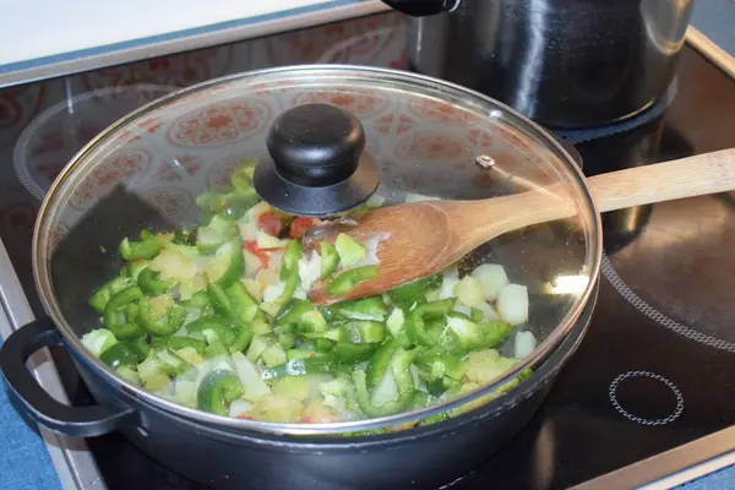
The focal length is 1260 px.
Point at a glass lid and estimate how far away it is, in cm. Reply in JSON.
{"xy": [221, 192], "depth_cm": 66.5}
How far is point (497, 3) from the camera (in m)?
0.73
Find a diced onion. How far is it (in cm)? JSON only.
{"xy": [250, 377], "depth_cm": 58.6}
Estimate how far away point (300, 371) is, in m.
0.59
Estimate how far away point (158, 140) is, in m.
0.66
